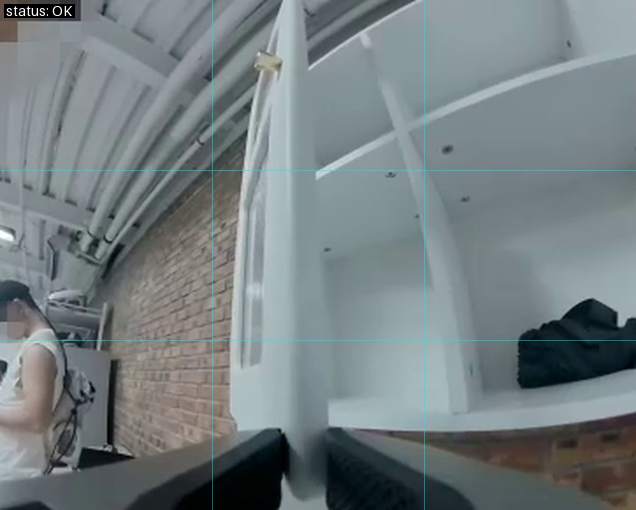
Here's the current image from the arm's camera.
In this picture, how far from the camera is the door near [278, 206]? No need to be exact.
14 centimeters
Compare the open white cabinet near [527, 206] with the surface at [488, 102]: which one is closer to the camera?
The surface at [488, 102]
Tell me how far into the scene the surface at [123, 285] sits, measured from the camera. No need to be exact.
208 centimeters
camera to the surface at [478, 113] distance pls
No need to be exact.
28 centimeters
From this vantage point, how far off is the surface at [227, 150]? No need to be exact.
145 centimeters
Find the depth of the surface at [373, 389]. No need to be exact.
45 centimeters
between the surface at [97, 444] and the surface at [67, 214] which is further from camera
The surface at [67, 214]
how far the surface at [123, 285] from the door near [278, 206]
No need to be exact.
263 centimeters
